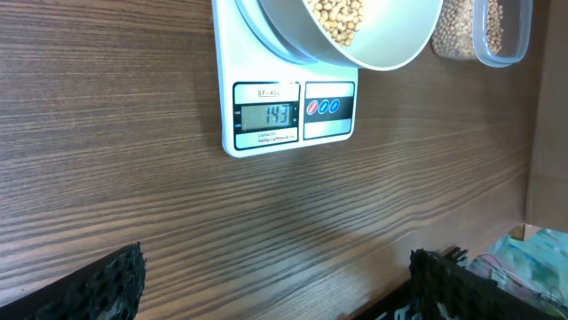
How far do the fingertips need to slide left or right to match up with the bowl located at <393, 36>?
Right by 93 millimetres.
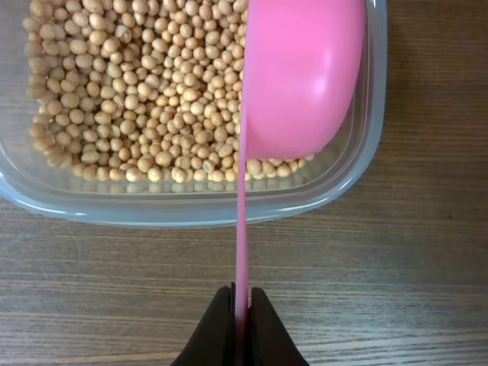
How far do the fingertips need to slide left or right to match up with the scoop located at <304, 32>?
Right by 18 millimetres.
